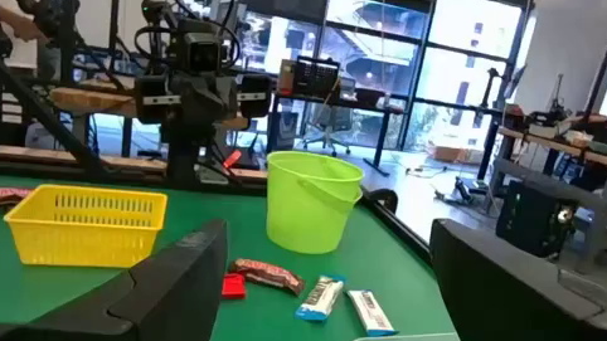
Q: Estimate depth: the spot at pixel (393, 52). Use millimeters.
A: About 3554 mm.
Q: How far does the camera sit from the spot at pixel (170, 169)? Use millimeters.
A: About 678 mm.
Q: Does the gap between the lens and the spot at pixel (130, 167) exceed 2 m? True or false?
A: False.
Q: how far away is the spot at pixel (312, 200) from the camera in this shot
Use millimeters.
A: About 470 mm.
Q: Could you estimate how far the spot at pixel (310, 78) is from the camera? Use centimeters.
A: About 302.2 cm.
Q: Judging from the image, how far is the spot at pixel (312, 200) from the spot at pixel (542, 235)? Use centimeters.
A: About 234.0 cm.
